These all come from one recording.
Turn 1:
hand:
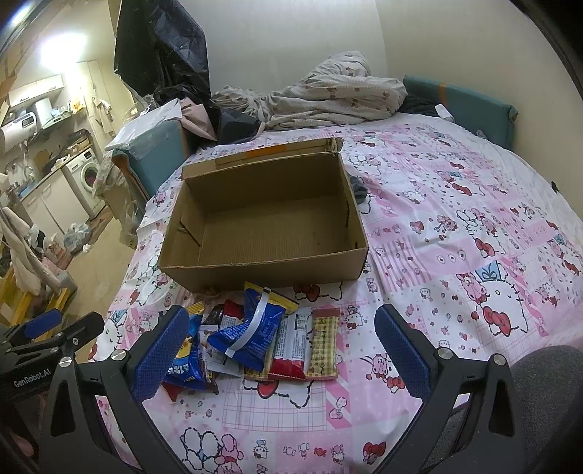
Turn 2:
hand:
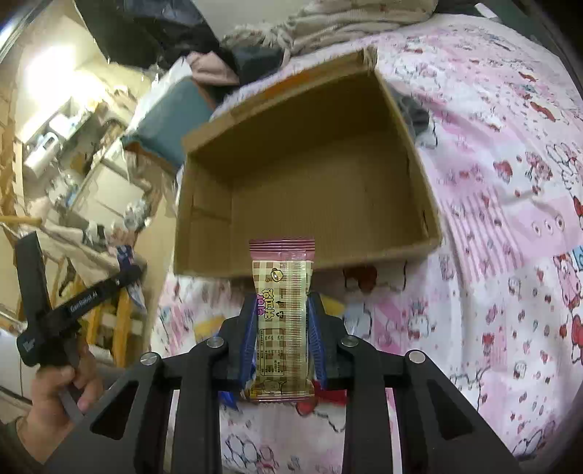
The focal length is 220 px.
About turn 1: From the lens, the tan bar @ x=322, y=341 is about 9.8 inches away.
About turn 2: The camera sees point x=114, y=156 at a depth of 78.6 inches.
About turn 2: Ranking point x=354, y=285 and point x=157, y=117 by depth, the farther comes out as point x=157, y=117.
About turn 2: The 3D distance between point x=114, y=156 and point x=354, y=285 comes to 115.9 inches.
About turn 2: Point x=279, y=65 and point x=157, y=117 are 21.0 inches apart.
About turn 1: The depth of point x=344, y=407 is 7.3 inches.
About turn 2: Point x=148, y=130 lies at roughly 18.9 inches from the camera.
